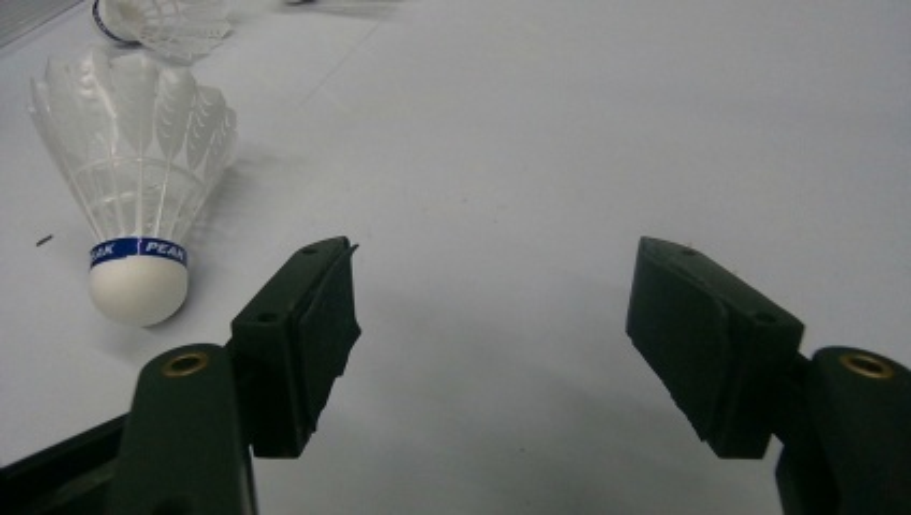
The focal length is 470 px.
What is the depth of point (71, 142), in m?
0.14
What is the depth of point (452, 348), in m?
0.13
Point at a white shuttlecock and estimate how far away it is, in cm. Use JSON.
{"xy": [138, 127], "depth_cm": 14.4}
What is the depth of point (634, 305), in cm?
9.6
